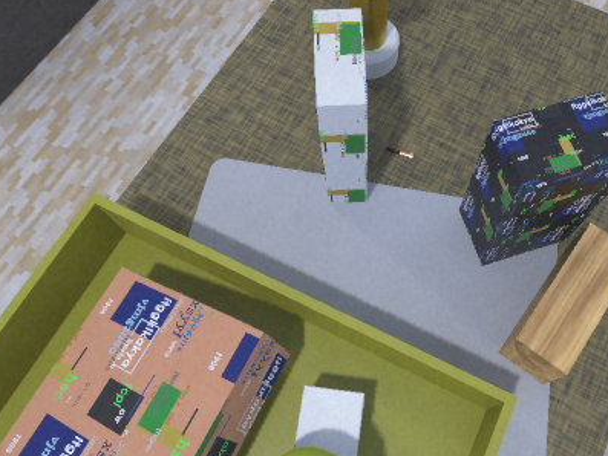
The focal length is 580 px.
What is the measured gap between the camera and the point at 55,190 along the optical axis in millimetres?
1660

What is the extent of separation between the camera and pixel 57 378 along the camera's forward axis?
0.493 metres

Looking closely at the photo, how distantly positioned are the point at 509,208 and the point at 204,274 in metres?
0.296

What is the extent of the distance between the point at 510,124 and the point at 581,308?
171 millimetres

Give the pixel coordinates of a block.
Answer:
[568, 305]

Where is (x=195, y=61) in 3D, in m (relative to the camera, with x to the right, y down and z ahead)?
(-0.318, -0.498, 1.781)

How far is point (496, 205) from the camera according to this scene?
1.524 ft

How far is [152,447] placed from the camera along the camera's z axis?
43.8 centimetres

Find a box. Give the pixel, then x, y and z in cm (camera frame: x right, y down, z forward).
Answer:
(544, 175), at (17.4, -3.8, 40.0)

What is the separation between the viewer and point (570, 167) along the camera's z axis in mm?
400

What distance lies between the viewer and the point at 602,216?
562 millimetres

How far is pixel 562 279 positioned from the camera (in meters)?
0.474

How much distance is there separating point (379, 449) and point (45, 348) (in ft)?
1.038

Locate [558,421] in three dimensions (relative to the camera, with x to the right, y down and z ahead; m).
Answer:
(0.227, 0.173, 0.498)

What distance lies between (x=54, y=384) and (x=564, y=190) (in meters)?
0.425

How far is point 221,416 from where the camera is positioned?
439 mm
